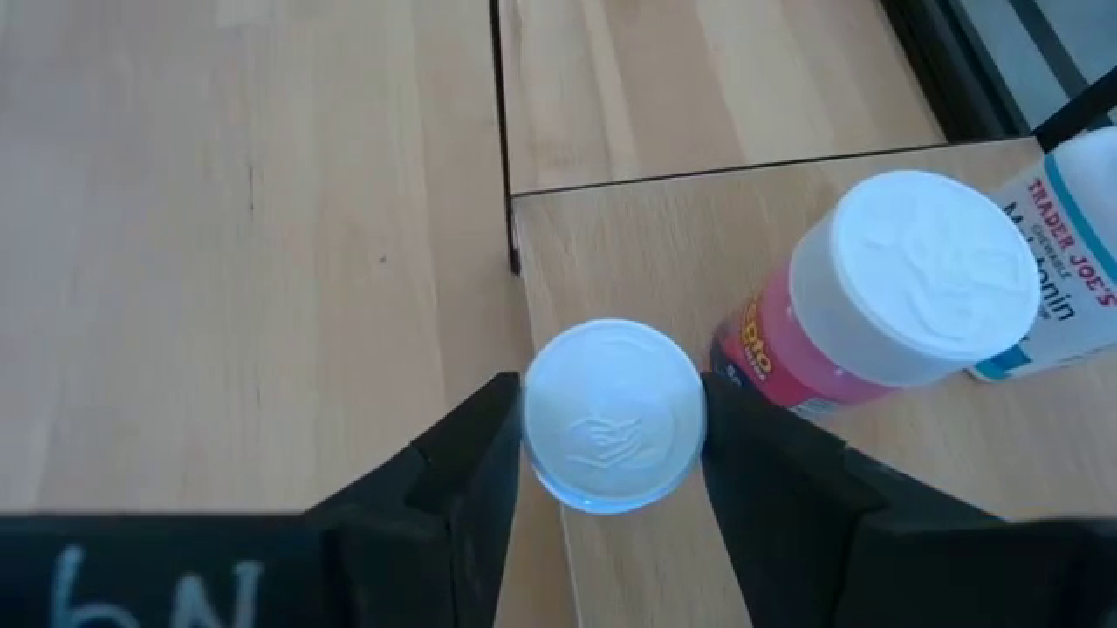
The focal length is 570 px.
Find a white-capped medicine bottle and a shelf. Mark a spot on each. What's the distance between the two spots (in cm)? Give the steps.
White-capped medicine bottle: at (615, 416), depth ≈ 10.0 cm
Shelf: at (700, 227), depth ≈ 18.7 cm
Gap in the image plane ≈ 5.9 cm
Depth gap = 18.7 − 10.0 = 8.7 cm
Straight-line distance = √(gap in the image plane² + depth gap²) = √(5.9² + 8.7²) = 10.5 cm
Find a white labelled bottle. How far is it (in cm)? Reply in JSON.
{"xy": [1067, 245], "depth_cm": 13.4}
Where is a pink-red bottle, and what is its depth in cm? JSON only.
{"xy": [890, 286], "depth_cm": 9.6}
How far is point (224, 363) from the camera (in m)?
0.210
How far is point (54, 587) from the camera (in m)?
0.035
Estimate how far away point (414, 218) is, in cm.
23.6
